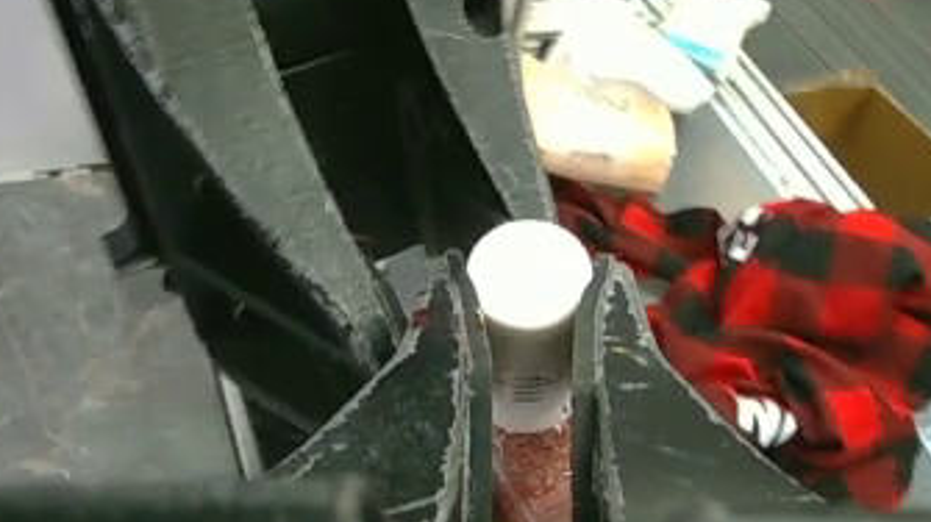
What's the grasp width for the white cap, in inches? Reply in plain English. 0.6 inches or so.
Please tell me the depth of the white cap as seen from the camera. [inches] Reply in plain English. Depth: 5.3 inches.
